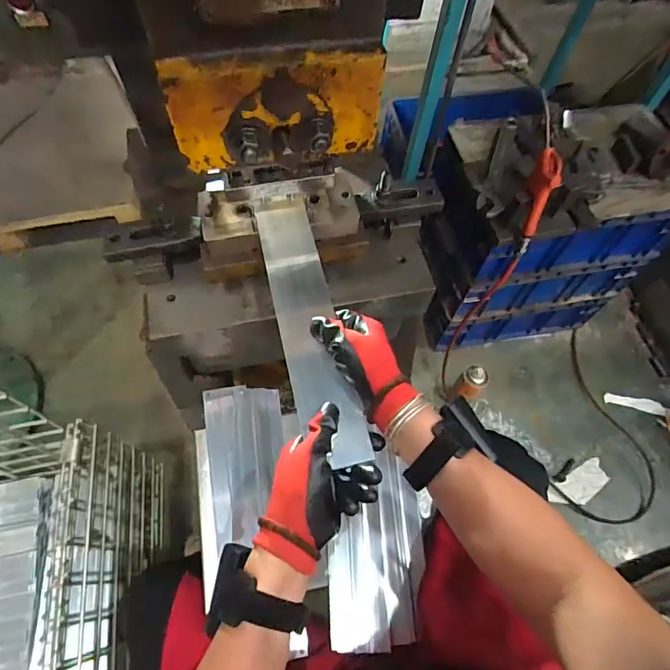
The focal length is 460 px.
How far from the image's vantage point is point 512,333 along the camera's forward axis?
135.1 centimetres

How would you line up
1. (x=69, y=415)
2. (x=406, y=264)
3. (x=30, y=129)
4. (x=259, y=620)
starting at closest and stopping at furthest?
(x=259, y=620)
(x=406, y=264)
(x=69, y=415)
(x=30, y=129)

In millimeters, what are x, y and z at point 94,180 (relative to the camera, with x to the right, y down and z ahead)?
(-722, -465, 1383)

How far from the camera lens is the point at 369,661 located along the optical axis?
0.517 meters

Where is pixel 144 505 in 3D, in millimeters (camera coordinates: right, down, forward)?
(-369, 330, 893)

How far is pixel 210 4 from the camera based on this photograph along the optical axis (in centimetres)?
30.1

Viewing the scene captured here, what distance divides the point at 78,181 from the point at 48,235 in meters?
0.190

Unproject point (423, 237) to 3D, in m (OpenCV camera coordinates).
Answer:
(0.238, -0.264, 1.238)

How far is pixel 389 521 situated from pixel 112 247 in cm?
48.4

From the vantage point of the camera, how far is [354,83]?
1.183 feet

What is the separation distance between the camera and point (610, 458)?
1.246 m

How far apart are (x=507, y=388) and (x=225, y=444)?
1.006 m

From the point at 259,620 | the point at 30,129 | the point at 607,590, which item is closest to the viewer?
the point at 607,590

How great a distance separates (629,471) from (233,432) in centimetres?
111.5

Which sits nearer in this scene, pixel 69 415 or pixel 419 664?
pixel 419 664

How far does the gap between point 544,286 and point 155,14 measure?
1067mm

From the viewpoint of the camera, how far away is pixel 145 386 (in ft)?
3.955

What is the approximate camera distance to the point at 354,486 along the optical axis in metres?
0.408

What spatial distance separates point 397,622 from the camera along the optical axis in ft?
1.761

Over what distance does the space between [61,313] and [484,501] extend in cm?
133.4

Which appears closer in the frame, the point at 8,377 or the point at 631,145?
the point at 631,145

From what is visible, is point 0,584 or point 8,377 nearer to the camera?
point 0,584

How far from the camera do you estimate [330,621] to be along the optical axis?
547 millimetres
